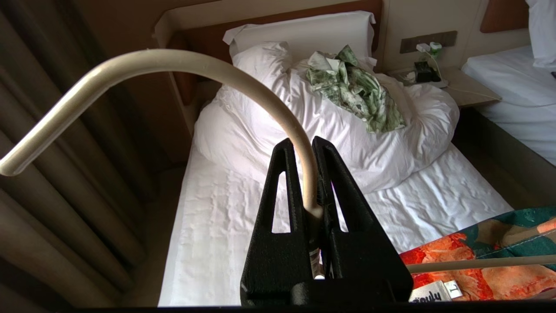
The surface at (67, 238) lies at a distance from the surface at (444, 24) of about 2.41 meters.
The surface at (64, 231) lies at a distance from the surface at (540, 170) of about 2.40 meters.
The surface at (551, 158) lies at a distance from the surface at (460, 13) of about 1.00 meters.
